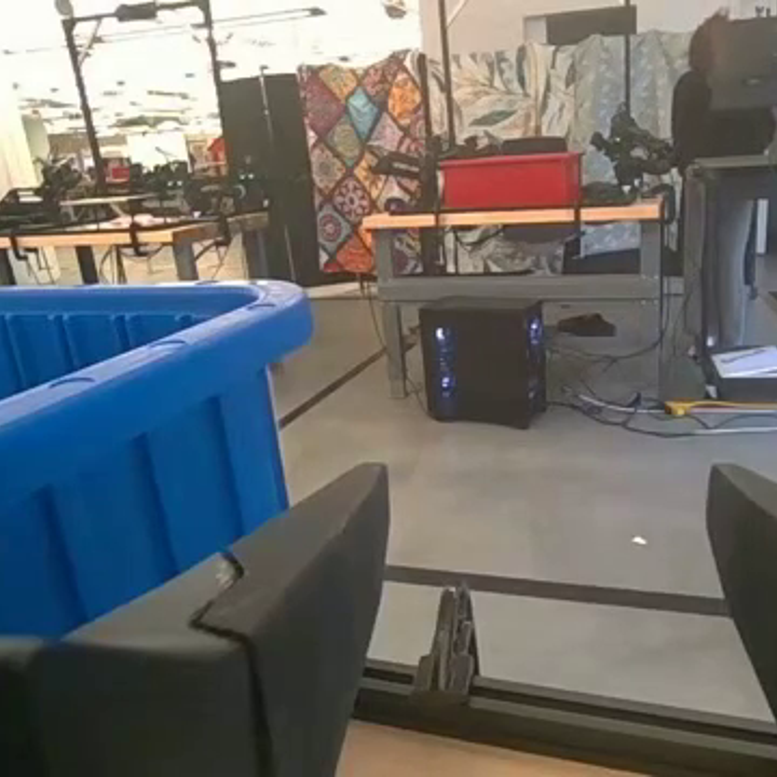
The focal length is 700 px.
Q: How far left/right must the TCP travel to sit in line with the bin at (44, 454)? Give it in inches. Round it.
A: 4 inches left
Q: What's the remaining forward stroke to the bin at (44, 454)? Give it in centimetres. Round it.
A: about 4 centimetres
